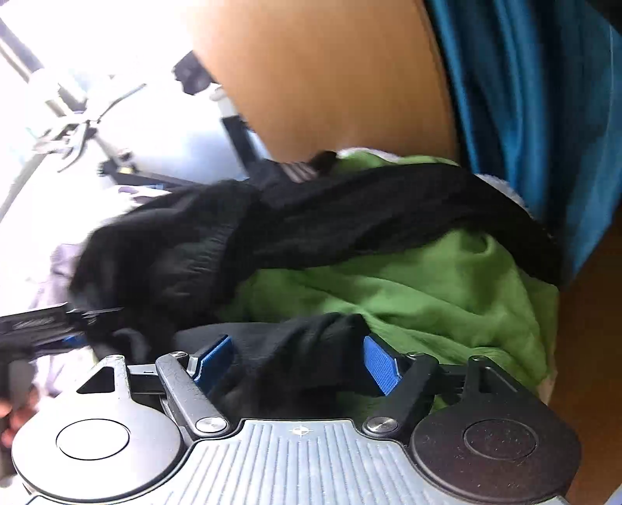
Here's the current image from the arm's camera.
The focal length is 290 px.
Which sits closer to the camera, pixel (441, 117) or pixel (126, 485), in this frame? Reply in plain English.
The closer one is pixel (126, 485).
Is distance camera to pixel (262, 123) smaller than 80cm?
yes
distance camera pixel (214, 174)
Reply in plain English.
It's about 117.5cm away.
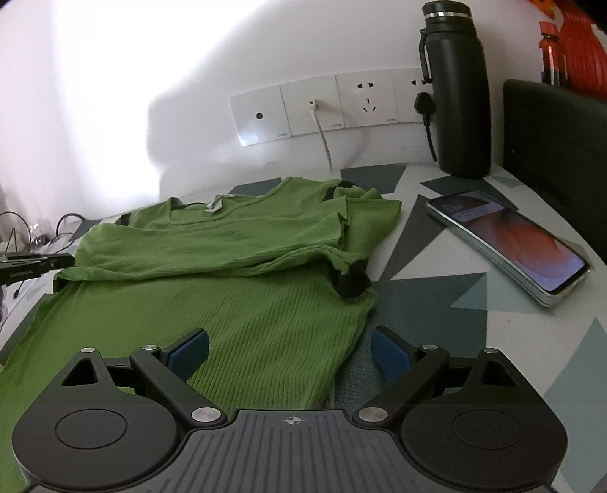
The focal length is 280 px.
Which sits closer to the camera, pixel (156, 332) or the wall sockets at (330, 108), in this frame? Reply in plain English.
The closer one is pixel (156, 332).
Is distance camera to the patterned table at (436, 303) smaller than 40cm?
yes
distance camera pixel (372, 181)
Reply in plain English.
It's about 35.6cm away.
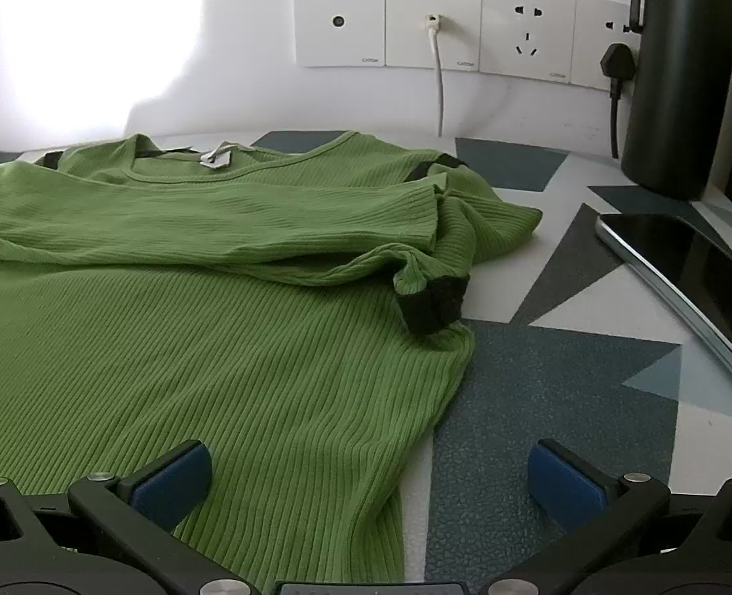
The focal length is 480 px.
Which sits closer to the camera, the black plug at (616, 61) or the dark phone at (720, 301), in this frame? Reply in plain English.
The closer one is the dark phone.
Is distance camera to the black flask at (678, 58) smaller than 10cm?
no
distance camera pixel (19, 11)
Reply in plain English.
It's about 41.4cm away.
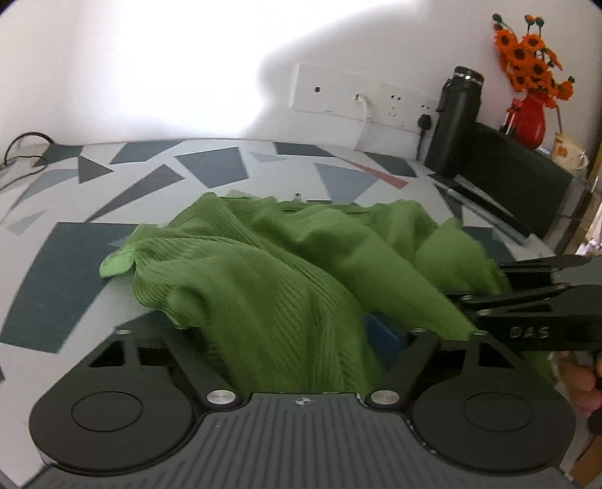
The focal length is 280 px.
Which sits closer to the camera, the black box at (519, 177) or pixel (113, 116), in this frame? Reply in plain English.
The closer one is pixel (113, 116).
Is distance camera to the black flask at (457, 120) smaller than 120cm?
yes
distance camera pixel (147, 137)
Reply in plain English.
It's about 42.0cm away.
